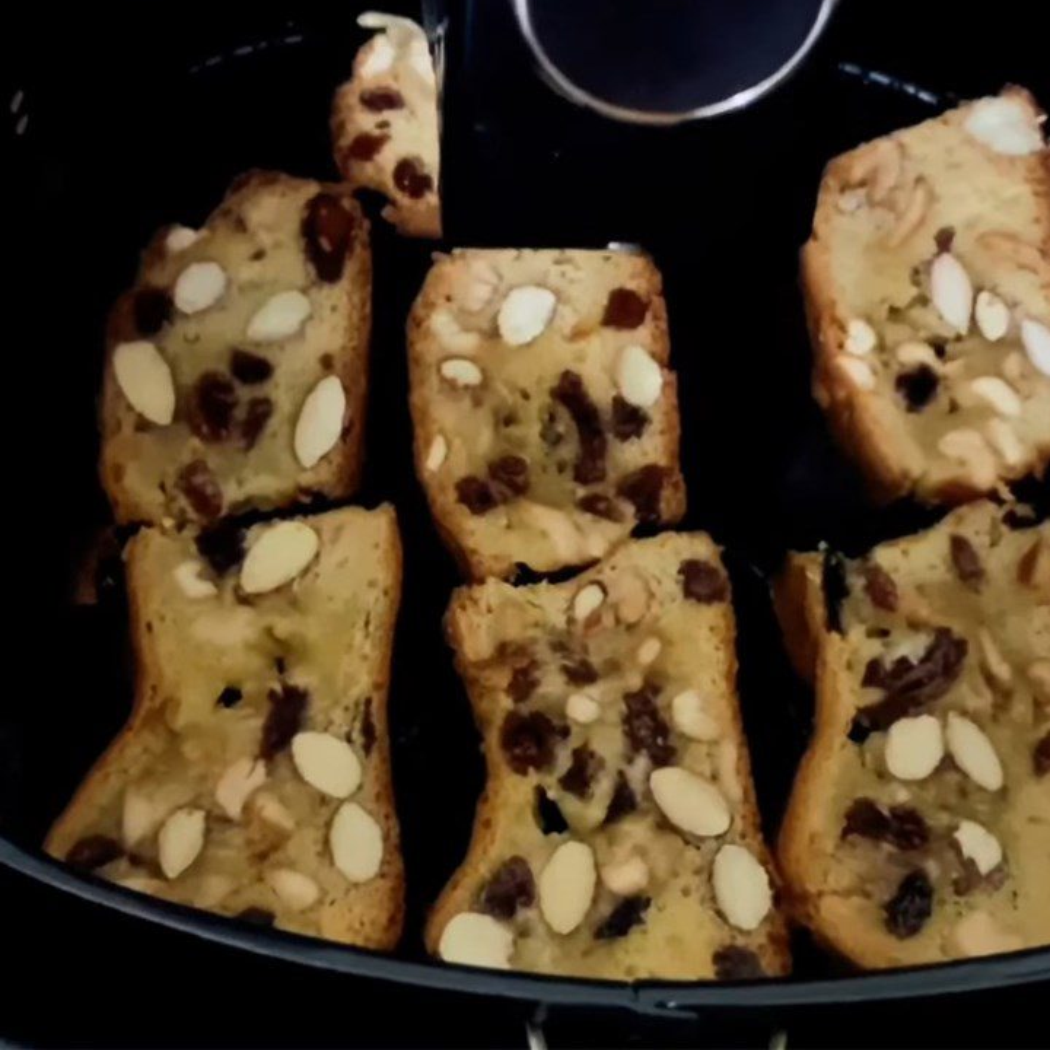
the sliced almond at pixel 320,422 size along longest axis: 19mm
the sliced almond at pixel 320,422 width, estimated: 9mm
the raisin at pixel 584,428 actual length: 23mm
